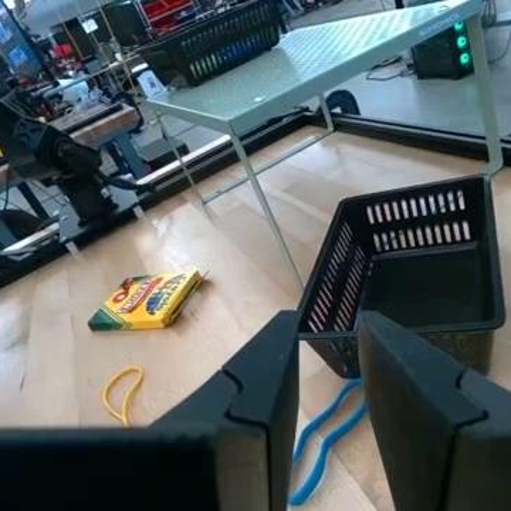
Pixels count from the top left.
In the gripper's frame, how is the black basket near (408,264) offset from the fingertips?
0.080 m to the right, then 0.078 m down, then 0.237 m forward
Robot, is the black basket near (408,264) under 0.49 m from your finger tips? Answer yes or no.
yes
